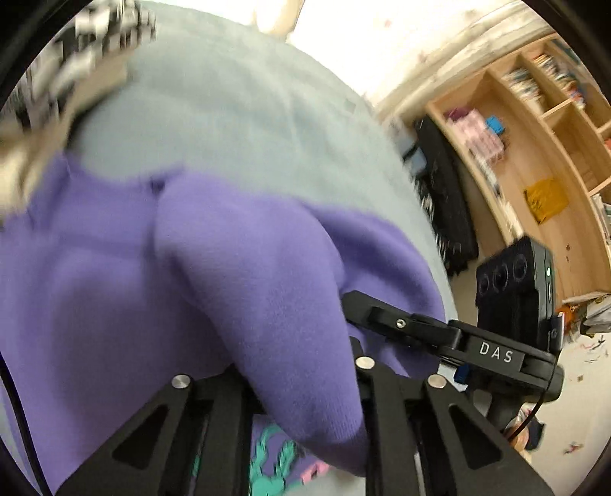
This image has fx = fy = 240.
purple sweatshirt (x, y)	(115, 290)
